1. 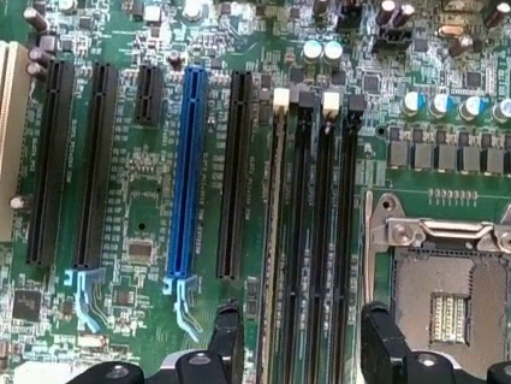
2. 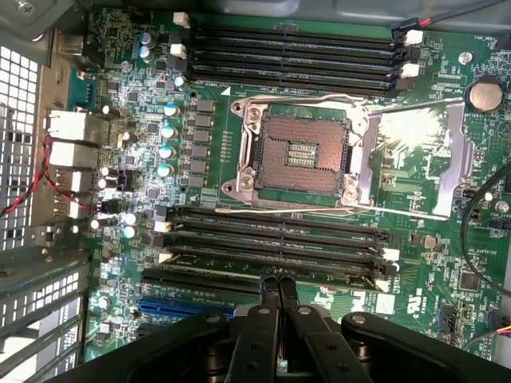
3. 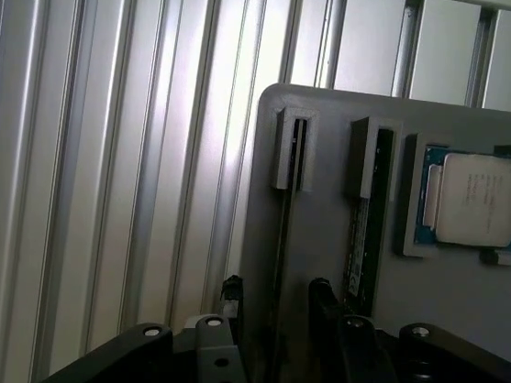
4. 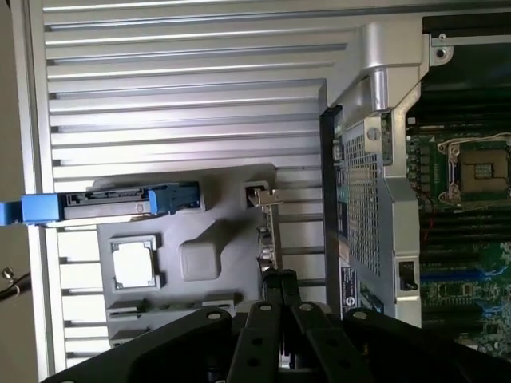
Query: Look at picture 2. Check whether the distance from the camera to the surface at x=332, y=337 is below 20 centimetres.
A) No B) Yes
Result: B
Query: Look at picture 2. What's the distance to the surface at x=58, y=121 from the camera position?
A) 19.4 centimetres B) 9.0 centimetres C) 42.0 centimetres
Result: A
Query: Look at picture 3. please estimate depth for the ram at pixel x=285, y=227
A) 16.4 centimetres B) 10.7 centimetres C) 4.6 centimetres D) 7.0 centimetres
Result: A
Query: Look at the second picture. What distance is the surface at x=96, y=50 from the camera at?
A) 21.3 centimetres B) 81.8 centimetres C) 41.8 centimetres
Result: A
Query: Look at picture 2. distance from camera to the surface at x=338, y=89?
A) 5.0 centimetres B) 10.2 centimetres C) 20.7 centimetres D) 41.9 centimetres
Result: C
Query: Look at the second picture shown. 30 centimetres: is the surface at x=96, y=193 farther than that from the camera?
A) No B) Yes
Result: A
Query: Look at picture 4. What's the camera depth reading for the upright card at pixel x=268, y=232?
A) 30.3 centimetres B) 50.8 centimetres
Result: A
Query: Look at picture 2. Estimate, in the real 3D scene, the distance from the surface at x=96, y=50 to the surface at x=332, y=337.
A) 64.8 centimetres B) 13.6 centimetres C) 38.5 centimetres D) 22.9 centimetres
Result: D
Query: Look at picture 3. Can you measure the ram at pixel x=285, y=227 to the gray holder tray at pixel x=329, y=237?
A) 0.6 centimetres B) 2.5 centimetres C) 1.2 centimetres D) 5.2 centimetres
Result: B
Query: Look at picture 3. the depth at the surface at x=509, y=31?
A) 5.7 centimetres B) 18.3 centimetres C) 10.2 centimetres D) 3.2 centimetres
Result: B
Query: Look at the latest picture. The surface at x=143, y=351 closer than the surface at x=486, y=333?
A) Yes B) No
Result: A
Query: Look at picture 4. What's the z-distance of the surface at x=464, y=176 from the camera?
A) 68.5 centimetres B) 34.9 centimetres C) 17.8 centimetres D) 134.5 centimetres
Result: B
